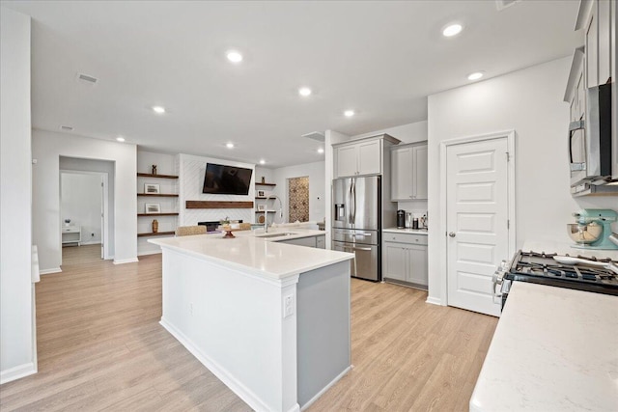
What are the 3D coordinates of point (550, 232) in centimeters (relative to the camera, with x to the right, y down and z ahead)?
(241, 26, 266)

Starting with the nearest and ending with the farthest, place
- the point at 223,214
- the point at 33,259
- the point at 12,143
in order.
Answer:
the point at 12,143
the point at 33,259
the point at 223,214

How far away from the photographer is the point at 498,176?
2941mm

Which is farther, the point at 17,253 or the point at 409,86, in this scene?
the point at 409,86

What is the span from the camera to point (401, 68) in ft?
9.16

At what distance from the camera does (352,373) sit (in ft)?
6.58

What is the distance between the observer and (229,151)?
6.87m

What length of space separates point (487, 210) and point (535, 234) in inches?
18.9

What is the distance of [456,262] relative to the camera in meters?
3.22

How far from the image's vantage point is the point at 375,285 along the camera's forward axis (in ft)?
13.9

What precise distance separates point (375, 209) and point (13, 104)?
4137mm

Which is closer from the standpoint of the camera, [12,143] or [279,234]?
[12,143]

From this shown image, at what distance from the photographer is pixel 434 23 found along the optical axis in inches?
83.2

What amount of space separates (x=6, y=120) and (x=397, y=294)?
4313 millimetres

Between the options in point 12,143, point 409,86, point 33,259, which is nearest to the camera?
point 12,143

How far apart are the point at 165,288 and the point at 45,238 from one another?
13.3 feet

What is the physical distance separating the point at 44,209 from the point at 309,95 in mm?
5372

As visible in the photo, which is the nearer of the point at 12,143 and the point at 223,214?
the point at 12,143

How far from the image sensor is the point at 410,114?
420cm

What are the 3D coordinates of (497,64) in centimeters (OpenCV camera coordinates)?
(190, -143, 269)

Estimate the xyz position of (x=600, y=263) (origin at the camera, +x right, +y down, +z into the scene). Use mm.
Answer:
(1749, 348, 1608)

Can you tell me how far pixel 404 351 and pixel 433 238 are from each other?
160 cm

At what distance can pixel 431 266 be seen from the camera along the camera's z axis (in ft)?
11.3
